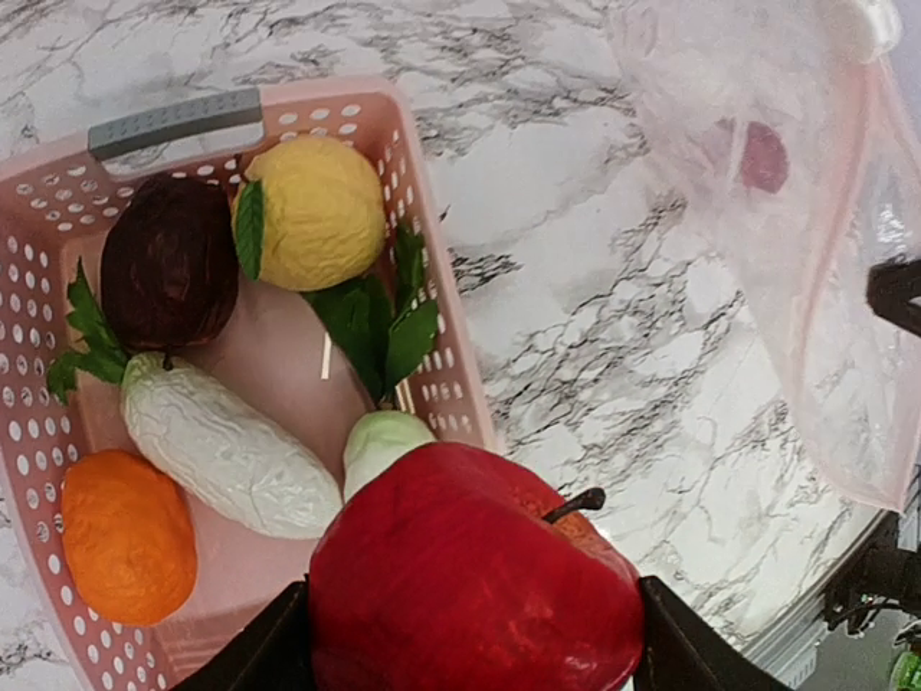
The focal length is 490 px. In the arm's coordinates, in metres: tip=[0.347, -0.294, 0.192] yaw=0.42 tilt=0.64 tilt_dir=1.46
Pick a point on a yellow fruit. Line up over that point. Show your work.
Yellow fruit: pixel (321, 187)
Where the gripper would land: (474, 607)
Gap right in the image ≈ -0.029 m
Gap up in the image ≈ 0.132 m
Image right, in the arm's axes = (cos(yaw), sin(yaw)) = (cos(0.42), sin(0.42)) = (0.913, 0.408)
Image up, in the arm's axes = (-sin(yaw), cos(yaw)) = (-0.408, 0.913)
Move = gap right · image right + gap up · image up = -0.029 · (0.913, 0.408) + 0.132 · (-0.408, 0.913) = (-0.080, 0.109) m
Goal = tip + move = (0.347, -0.294) + (-0.080, 0.109) = (0.267, -0.185) m
Length of the move = √((-0.080)² + 0.109²) = 0.135 m
Lined up already (within 0.02 m)? 0.135 ≥ 0.02, so no
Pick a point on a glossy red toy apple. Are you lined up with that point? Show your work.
Glossy red toy apple: pixel (455, 579)
Where the gripper would land: (474, 607)
Gap right in the image ≈ -0.011 m
Gap up in the image ≈ 0.015 m
Image right, in the arm's axes = (cos(yaw), sin(yaw)) = (cos(0.42), sin(0.42)) = (0.913, 0.408)
Image up, in the arm's axes = (-sin(yaw), cos(yaw)) = (-0.408, 0.913)
Move = gap right · image right + gap up · image up = -0.011 · (0.913, 0.408) + 0.015 · (-0.408, 0.913) = (-0.016, 0.009) m
Goal = tip + move = (0.347, -0.294) + (-0.016, 0.009) = (0.331, -0.285) m
Length of the move = √((-0.016)² + 0.009²) = 0.018 m
Lined up (within 0.02 m)? 0.018 < 0.02, so yes
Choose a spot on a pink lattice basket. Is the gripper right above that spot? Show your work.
Pink lattice basket: pixel (62, 200)
Where the gripper would land: (474, 607)
Gap right in the image ≈ -0.163 m
Gap up in the image ≈ 0.140 m
Image right, in the arm's axes = (cos(yaw), sin(yaw)) = (cos(0.42), sin(0.42)) = (0.913, 0.408)
Image up, in the arm's axes = (-sin(yaw), cos(yaw)) = (-0.408, 0.913)
Move = gap right · image right + gap up · image up = -0.163 · (0.913, 0.408) + 0.140 · (-0.408, 0.913) = (-0.206, 0.061) m
Goal = tip + move = (0.347, -0.294) + (-0.206, 0.061) = (0.141, -0.233) m
Length of the move = √((-0.206)² + 0.061²) = 0.215 m
Lined up (within 0.02 m)? 0.215 ≥ 0.02, so no
